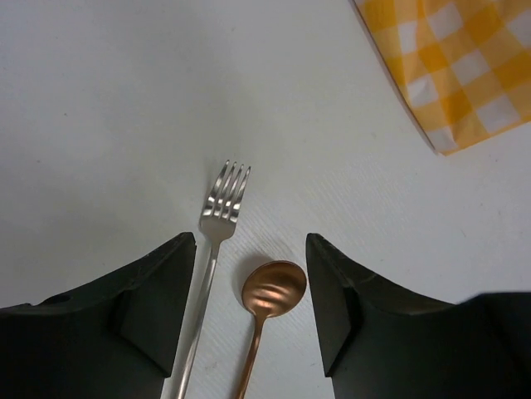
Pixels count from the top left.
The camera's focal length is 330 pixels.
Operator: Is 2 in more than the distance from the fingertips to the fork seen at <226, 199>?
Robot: no
